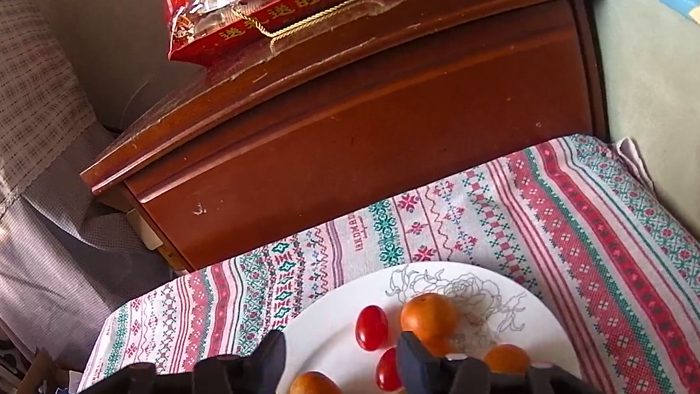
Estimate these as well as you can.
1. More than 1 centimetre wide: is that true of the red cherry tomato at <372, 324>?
Yes
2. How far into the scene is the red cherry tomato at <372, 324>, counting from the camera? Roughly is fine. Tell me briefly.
Estimated at 24 centimetres.
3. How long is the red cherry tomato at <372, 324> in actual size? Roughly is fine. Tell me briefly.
It measures roughly 3 centimetres.
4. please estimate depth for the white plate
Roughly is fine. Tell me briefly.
22 centimetres.
